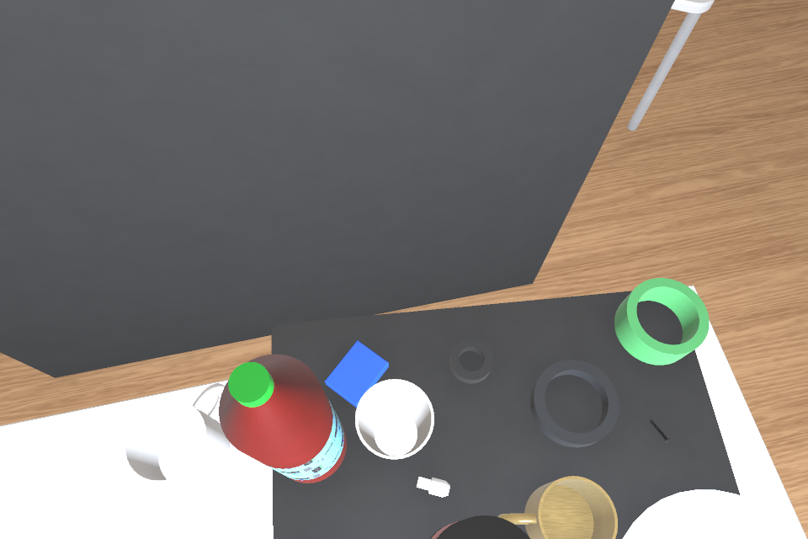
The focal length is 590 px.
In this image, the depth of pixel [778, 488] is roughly six hundred ninety-five millimetres.
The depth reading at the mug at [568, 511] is six hundred eighty millimetres.
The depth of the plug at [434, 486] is six hundred eighty-two millimetres.
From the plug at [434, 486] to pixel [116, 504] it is three hundred sixty-nine millimetres.
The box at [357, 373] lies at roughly seven hundred thirty millimetres from the camera.
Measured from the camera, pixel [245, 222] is one thousand two millimetres away.
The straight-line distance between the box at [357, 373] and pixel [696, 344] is four hundred twelve millimetres.
